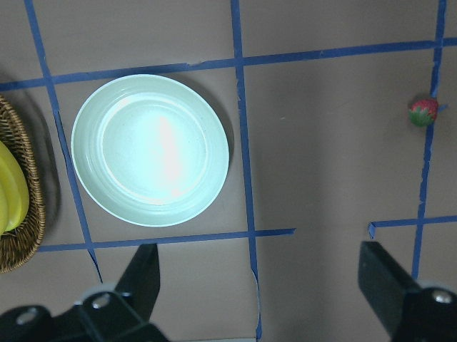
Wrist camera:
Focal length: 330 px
Let me know the depth of the plate @ column 150, row 147.
1) 43.5 cm 2) 81.5 cm 3) 23.2 cm
Answer:
1
Quick one: is the plate @ column 150, row 147 under 11 cm wide?
1) Yes 2) No
Answer:
2
please estimate depth for the strawberry @ column 424, row 110
1) 12.9 cm 2) 7.4 cm 3) 22.7 cm 4) 39.7 cm
Answer:
4
